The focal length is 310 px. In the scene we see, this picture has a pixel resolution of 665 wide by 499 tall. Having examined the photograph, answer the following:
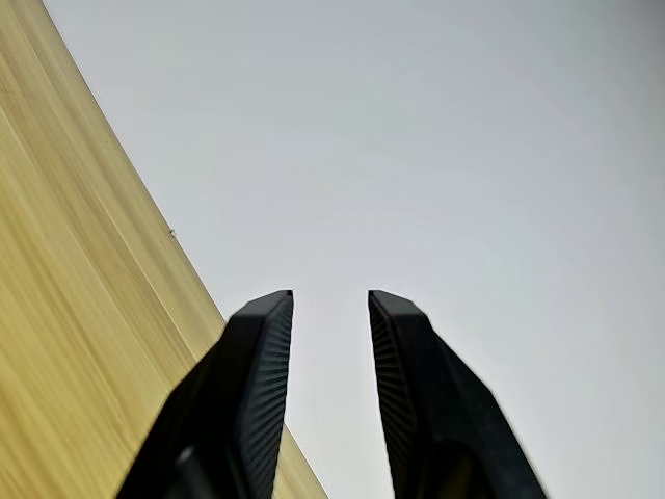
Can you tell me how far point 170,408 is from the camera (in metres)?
0.06

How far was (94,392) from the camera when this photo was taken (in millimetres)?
327

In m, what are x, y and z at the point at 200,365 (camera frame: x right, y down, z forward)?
(-0.027, 0.020, 0.066)

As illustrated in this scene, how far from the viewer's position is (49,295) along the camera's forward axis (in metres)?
0.34

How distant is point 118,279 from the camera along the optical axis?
1.551 feet

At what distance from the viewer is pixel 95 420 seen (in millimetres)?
310

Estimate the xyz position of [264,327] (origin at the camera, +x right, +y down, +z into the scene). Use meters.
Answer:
(-0.015, 0.013, 0.070)

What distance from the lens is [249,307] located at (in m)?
0.08

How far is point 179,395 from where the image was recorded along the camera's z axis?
2.46 inches

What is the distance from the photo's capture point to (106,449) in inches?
12.02

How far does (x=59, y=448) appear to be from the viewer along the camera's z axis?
263mm

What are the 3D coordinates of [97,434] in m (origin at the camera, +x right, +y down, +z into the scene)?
(-0.228, 0.162, 0.305)
